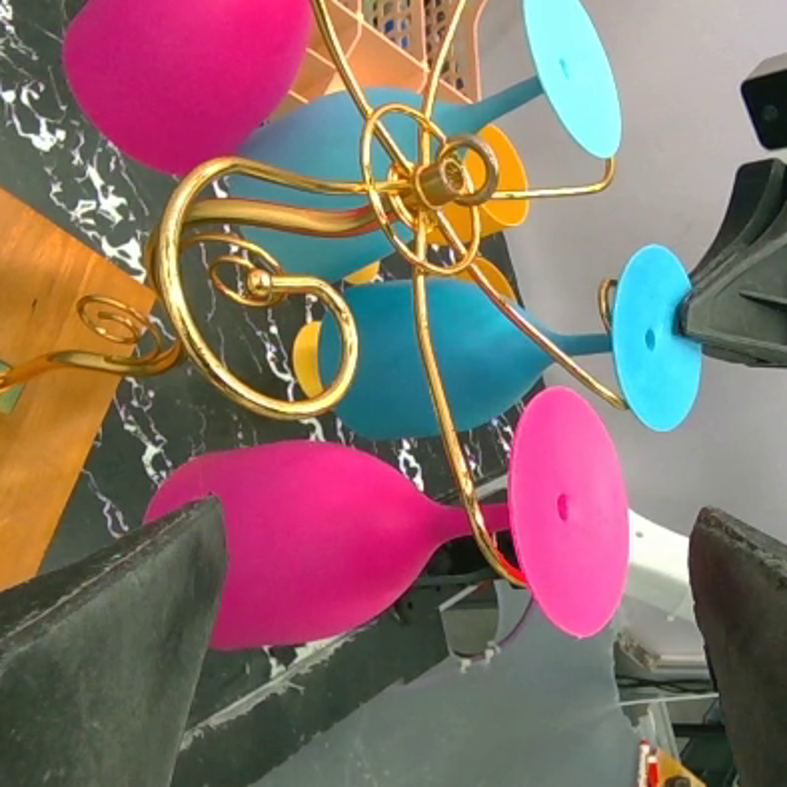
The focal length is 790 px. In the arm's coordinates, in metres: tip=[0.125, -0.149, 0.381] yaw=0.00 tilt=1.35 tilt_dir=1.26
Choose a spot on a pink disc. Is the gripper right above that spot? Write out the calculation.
Pink disc: pixel (568, 504)
Spot straight below the gripper: left of the image
Error right in the image ~ 0.094 m
Error up in the image ~ 0.024 m
Image right, in the arm's axes = (cos(yaw), sin(yaw)) = (cos(0.00), sin(0.00)) = (1.000, 0.000)
Image up, in the arm's axes = (-sin(yaw), cos(yaw)) = (0.000, 1.000)
Move = error right * image right + error up * image up = 0.094 * (1.000, 0.000) + 0.024 * (0.000, 1.000) = (0.094, 0.024) m
Target = tip + move = (0.125, -0.149) + (0.094, 0.024) = (0.219, -0.125) m
Length of the move = sqrt(0.094**2 + 0.024**2) = 0.097 m
Lined up (within 0.02 m)? 0.097 >= 0.02, so no
